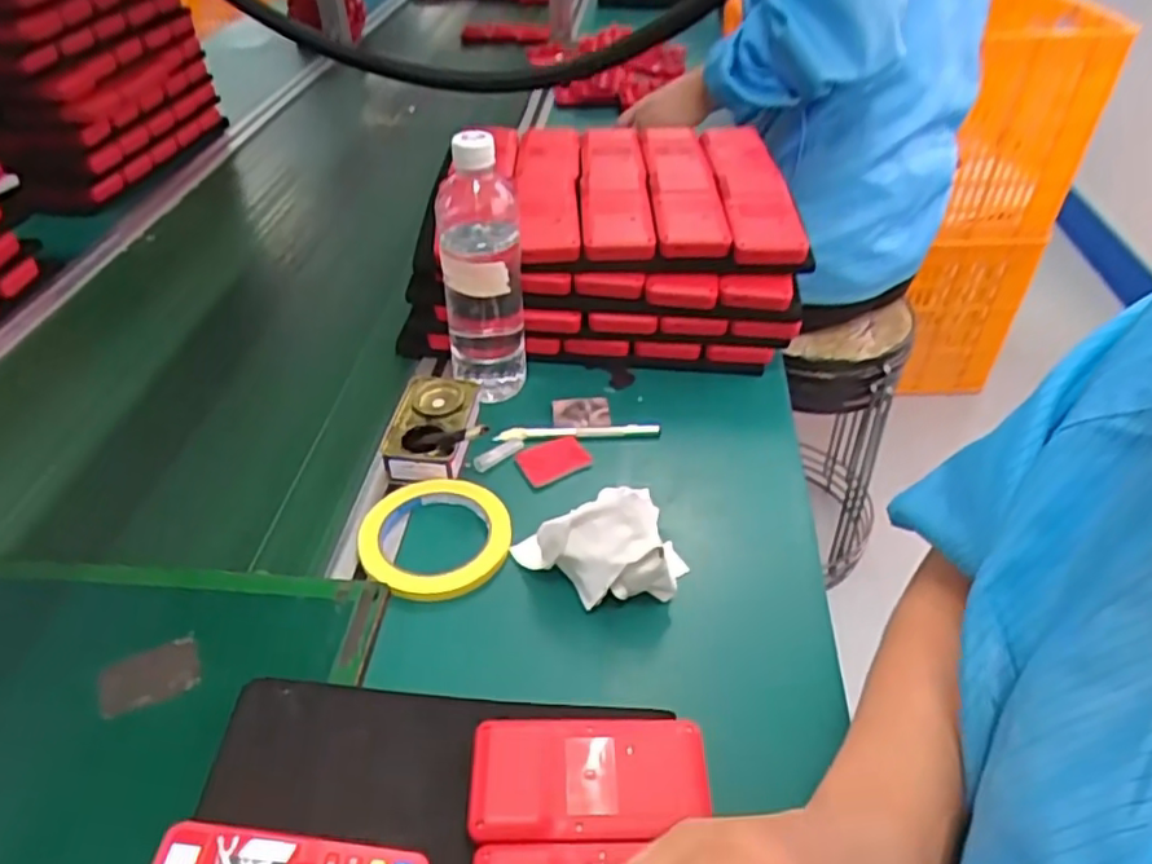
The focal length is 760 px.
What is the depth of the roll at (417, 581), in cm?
54.3
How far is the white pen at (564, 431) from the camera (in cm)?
63.6
